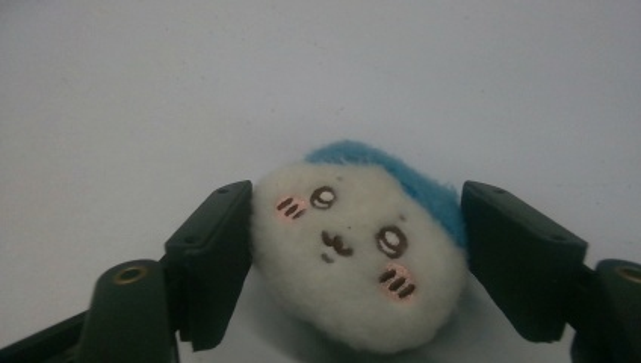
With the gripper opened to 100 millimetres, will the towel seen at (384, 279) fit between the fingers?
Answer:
Not in frame
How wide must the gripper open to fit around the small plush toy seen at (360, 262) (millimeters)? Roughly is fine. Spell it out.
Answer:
Fifty-eight millimetres
